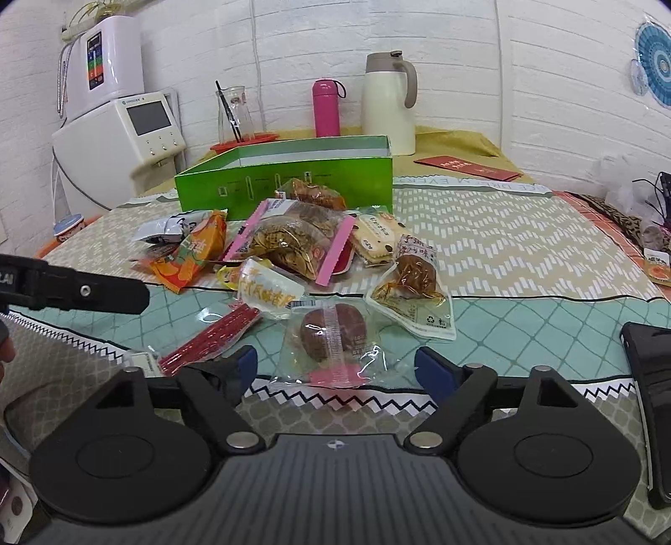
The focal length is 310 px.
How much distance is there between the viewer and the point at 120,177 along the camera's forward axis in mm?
701

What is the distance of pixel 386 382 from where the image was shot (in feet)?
0.517

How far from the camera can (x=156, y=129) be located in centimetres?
72.9

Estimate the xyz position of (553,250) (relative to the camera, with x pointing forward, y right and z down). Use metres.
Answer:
(0.258, 0.216, -0.022)

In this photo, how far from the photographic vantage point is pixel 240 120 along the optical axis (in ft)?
2.268

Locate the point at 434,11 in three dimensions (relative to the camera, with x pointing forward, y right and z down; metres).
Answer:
(0.567, 0.253, -0.676)

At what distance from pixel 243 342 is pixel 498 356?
157 millimetres

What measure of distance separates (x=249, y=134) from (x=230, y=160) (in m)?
0.257

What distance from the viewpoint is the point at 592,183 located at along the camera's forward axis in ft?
2.283

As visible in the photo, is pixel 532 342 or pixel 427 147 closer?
pixel 532 342

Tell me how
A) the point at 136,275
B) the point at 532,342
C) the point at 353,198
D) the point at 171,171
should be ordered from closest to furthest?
the point at 532,342
the point at 136,275
the point at 353,198
the point at 171,171

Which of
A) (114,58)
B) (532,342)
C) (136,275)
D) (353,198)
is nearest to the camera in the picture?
(532,342)

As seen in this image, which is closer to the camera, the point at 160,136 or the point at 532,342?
the point at 532,342

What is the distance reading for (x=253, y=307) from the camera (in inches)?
8.26

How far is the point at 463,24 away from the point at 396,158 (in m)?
0.447

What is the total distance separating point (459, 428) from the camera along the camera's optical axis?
57mm

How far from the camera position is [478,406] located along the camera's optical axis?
6.7cm

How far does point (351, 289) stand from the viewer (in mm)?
233

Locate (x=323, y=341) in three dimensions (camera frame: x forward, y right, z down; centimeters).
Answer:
(13.9, -0.6, 3.1)

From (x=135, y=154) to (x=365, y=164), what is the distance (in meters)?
0.690

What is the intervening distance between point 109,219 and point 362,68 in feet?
2.284

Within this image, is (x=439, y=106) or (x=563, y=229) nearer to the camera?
(x=563, y=229)

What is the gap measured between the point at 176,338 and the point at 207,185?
22.9 cm
